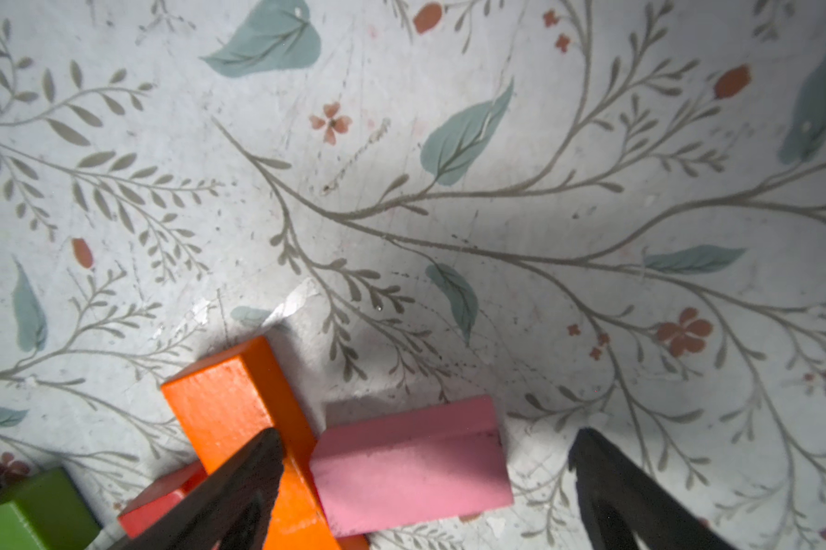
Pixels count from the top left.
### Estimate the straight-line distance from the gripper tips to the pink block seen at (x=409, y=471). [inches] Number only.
0.4

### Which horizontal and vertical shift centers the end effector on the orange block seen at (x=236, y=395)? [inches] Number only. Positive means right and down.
[-2.3, -0.5]

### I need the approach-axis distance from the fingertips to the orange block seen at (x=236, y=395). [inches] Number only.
0.2

